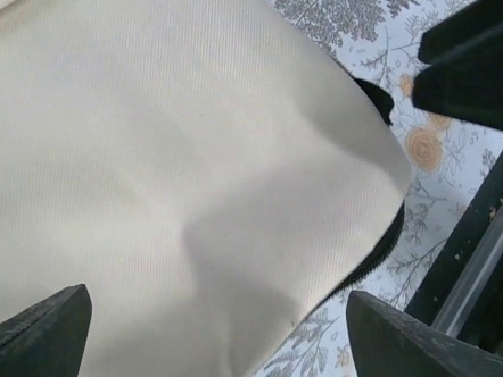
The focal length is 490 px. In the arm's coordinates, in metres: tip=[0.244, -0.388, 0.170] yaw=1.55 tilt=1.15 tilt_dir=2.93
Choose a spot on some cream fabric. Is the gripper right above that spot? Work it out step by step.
Cream fabric: at (29, 127)
Going straight down, the gripper lands at: (160, 316)
Offset right in the image ≈ -0.057 m
Offset up in the image ≈ 0.068 m
Image right, in the arm's axes = (cos(yaw), sin(yaw)) = (cos(1.55), sin(1.55)) = (0.021, 1.000)
Image up, in the arm's axes = (-sin(yaw), cos(yaw)) = (-1.000, 0.021)
Move = offset right × image right + offset up × image up = -0.057 × (0.021, 1.000) + 0.068 × (-1.000, 0.021) = (-0.069, -0.056) m
New position = tip + move = (0.244, -0.388) + (-0.069, -0.056) = (0.175, -0.444) m
Distance to move = √((-0.069)² + (-0.056)²) = 0.089 m
Lined up (within 0.02 m)? 0.089 ≥ 0.02, so no
